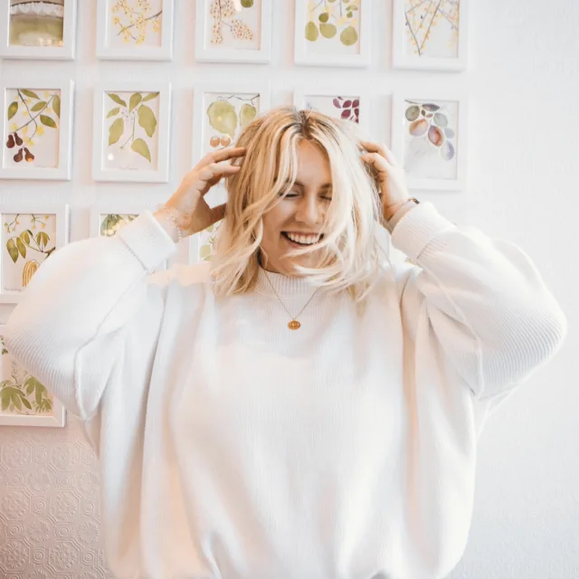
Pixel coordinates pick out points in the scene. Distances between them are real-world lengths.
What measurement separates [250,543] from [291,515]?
0.08 m

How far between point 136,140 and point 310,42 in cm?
54

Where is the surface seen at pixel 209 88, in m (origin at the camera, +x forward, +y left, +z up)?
(1.70, 0.22, 0.54)

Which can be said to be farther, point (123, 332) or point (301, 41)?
point (301, 41)

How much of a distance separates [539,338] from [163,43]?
1282 millimetres

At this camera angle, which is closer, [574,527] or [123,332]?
[123,332]

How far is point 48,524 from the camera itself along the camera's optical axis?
1.73 metres

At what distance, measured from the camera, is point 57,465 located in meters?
1.73

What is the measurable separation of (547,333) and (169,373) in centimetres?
61

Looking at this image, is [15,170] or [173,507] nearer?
[173,507]

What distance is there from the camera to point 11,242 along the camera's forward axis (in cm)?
174

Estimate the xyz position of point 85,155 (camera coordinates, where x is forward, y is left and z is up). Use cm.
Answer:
(174, 56, 37)

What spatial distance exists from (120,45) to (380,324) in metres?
1.14

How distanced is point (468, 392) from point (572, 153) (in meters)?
1.03

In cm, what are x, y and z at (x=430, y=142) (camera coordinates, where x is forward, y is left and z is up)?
(171, -38, 40)

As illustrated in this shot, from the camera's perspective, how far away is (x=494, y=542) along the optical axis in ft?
5.61

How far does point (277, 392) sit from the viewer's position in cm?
102

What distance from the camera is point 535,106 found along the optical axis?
174 centimetres

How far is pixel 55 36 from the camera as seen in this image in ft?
5.66

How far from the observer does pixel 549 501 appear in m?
1.72

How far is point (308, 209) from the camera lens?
3.44 feet
